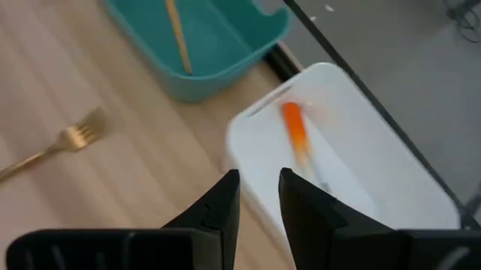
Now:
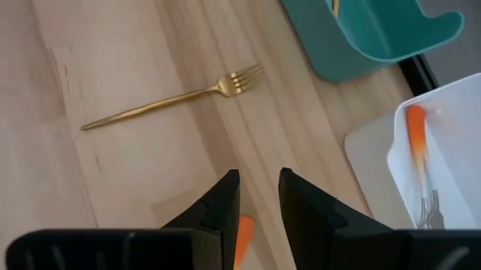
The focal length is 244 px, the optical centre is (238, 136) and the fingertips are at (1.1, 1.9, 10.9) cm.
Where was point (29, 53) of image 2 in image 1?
out of view
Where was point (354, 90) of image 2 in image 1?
[222, 102]
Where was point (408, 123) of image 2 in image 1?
[286, 121]
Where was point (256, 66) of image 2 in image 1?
[96, 112]
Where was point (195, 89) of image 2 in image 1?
[31, 155]
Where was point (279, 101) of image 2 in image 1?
[138, 139]
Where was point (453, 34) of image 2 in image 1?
[286, 27]
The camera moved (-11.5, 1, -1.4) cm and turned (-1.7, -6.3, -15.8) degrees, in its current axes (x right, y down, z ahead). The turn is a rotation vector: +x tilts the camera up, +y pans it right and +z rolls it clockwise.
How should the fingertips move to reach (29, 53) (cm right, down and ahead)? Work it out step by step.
Match in image 1: out of view, so can't triangulate
Depth by eye ~ 22.8 cm
Right of the camera ~ -19.7 cm
Down from the camera ~ -7.8 cm
Offset = (right, down, depth) - fingertips = (-19.7, -7.8, 22.8) - (1.1, 1.9, 10.9) = (-20.8, -9.7, 11.9) cm
Would closing now pinch that exact spot? no
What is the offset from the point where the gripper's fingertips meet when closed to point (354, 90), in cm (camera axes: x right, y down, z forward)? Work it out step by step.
Match in image 1: (222, 102)
Lens distortion: small
Corrected for the turn = (222, 102) rotated by (1.7, 6.3, 15.8) degrees = (259, 95)
Disparity in x = 259 - 354 = -95 px
Pixels from centre = 259 - 238 = 21 px
Depth = (focal length * move right - pixels from centre * move ahead) / disparity = (244 * (-11.5) - 21 * (-1.4)) / (-95) = (-2806 - (-29.4)) / (-95) = -2776.6 / (-95) = 29.2 cm
Right of the camera = (x - centre x) * depth / focal length = (354 - 238) * 29.2 / 244 = 13.9 cm
Down from the camera = (y - centre y) * depth / focal length = (90 - 136) * 29.2 / 244 = -5.5 cm
Offset = (right, down, depth) - fingertips = (13.9, -5.5, 29.2) - (1.1, 1.9, 10.9) = (12.8, -7.4, 18.3) cm
Would closing now pinch that exact spot? no
